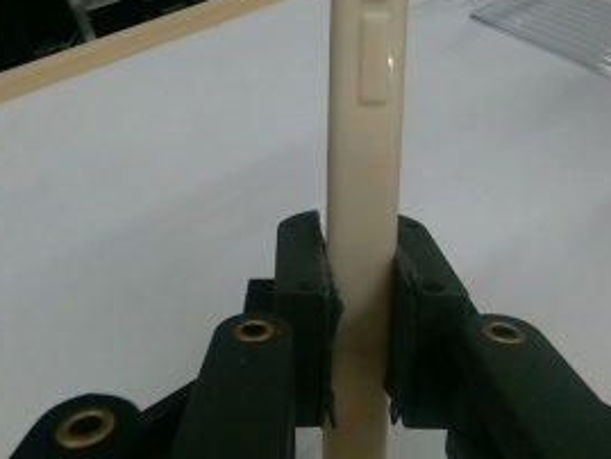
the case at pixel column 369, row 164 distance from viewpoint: 8.4 cm
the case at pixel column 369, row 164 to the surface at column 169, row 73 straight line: 30.4 cm
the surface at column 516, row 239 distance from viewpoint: 22.8 cm
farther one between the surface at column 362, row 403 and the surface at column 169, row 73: the surface at column 169, row 73
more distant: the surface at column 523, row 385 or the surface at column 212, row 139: the surface at column 212, row 139
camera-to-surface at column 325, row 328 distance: 7.9 cm
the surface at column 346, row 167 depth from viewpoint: 8.5 cm
